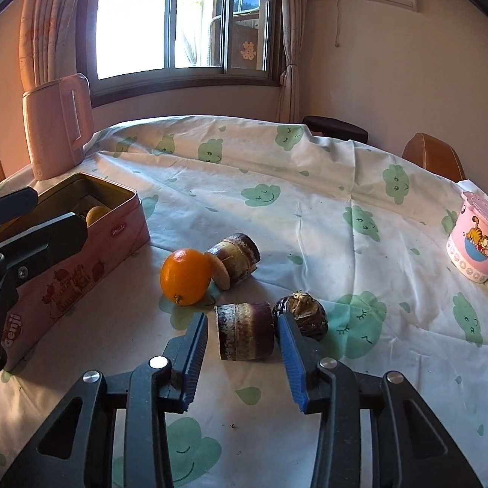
Can I get the width of the tangerine located at x=185, y=277 (mm)? Reply in plain English.
34 mm wide.

Find the real distance, not the image one, between the pink jug located at x=64, y=136 and the tangerine located at x=185, y=277. Use mm. Reply in plain English.
About 453 mm, straight-line.

Distance from camera: which is greater, the pink jug located at x=64, y=136 or the tangerine located at x=185, y=277? Reply in plain English.
The pink jug, by depth.

